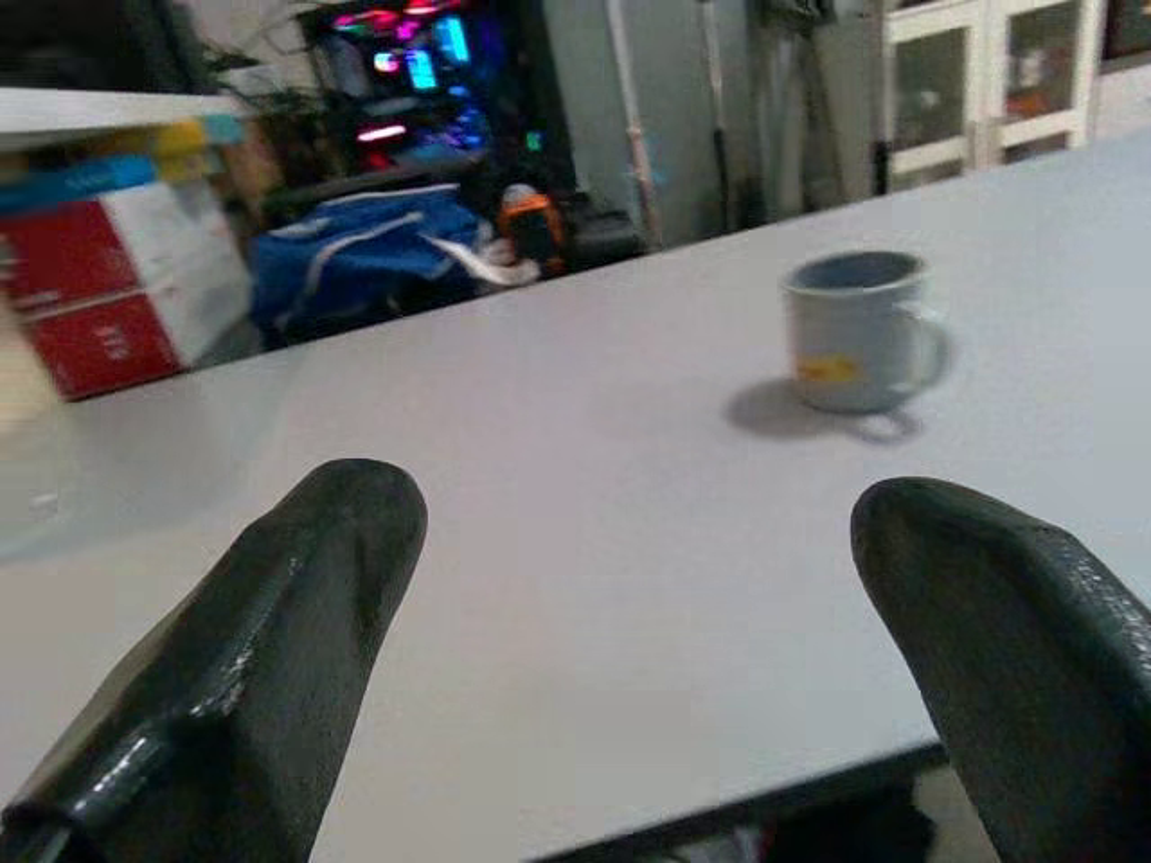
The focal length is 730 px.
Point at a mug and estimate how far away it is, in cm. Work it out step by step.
Position in the image: (856, 329)
Opposite edges: (786, 340), (947, 323)
Size in the image = sqrt((947 - 786)^2 + (340 - 323)^2) = 162 px
Actual size: about 8.6 cm
Distance from the camera = focal length * actual size / size in the image = 730 * 8.6 / 162 = 38.8 cm
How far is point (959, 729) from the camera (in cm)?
8.0
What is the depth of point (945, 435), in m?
0.377
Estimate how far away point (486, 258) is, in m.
0.922
